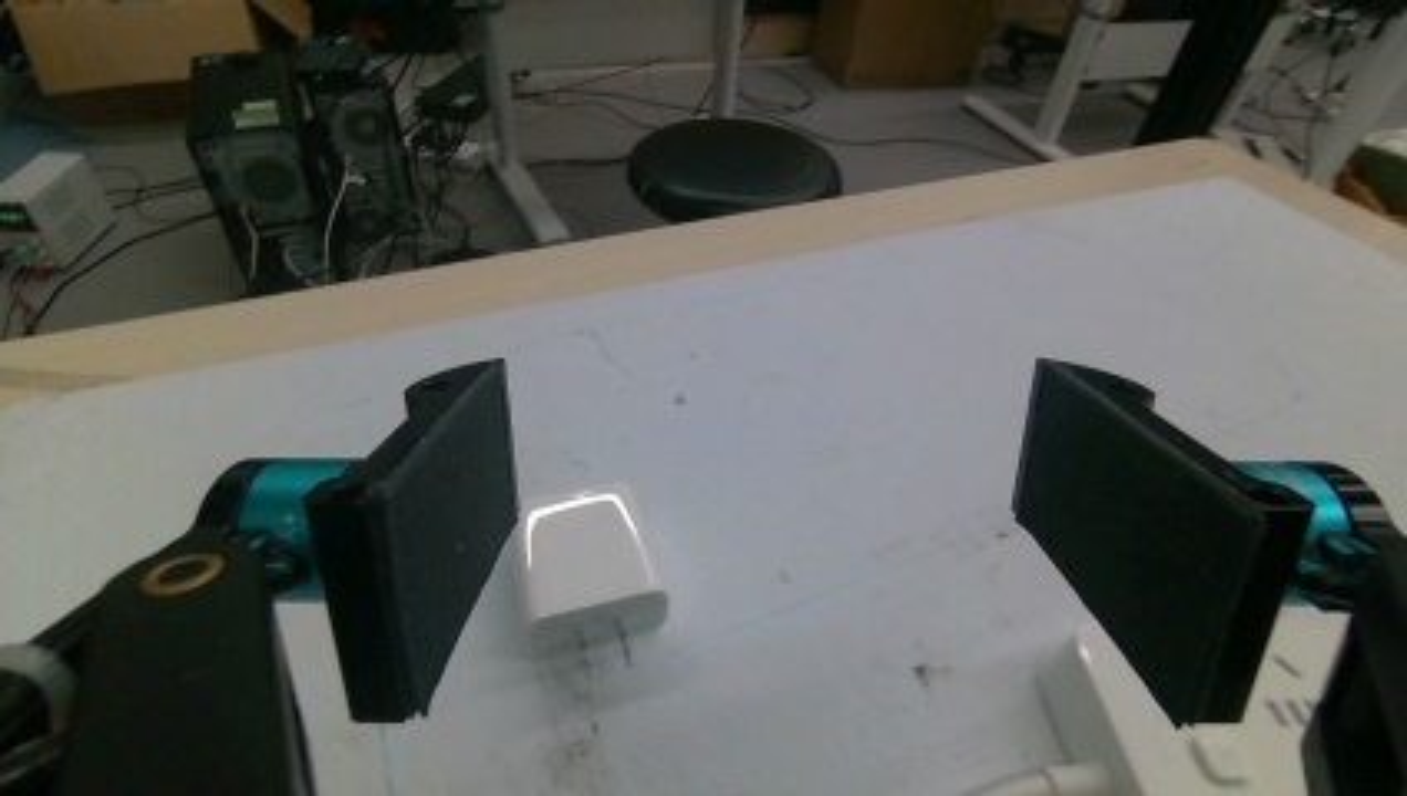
<question>If the arm picks up objects in order from the right of the image to the left, which does it grab first, the white plug-in charger seen at [592, 598] or the power strip seen at [1209, 757]?</question>
<answer>The power strip.</answer>
<question>If you swept your gaze across the photo from one side edge to the other, which edge, left or right, should you start from to reach the power strip seen at [1209, 757] as early as possible?</question>
<answer>Right.</answer>
